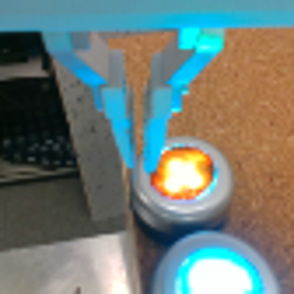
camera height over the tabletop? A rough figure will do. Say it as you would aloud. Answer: twenty-three centimetres
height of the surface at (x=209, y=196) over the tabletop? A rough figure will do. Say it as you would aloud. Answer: four centimetres
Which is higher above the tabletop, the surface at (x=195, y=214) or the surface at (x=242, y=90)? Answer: the surface at (x=195, y=214)
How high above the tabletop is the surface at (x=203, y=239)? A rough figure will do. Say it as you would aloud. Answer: four centimetres
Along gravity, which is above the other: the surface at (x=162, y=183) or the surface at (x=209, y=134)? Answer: the surface at (x=162, y=183)
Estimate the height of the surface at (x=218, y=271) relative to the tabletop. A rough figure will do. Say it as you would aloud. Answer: four centimetres
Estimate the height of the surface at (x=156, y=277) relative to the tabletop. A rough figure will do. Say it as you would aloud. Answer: four centimetres
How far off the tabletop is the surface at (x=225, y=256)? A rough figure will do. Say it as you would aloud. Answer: four centimetres
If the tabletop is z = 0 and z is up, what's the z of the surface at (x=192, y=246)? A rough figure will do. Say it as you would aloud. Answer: four centimetres
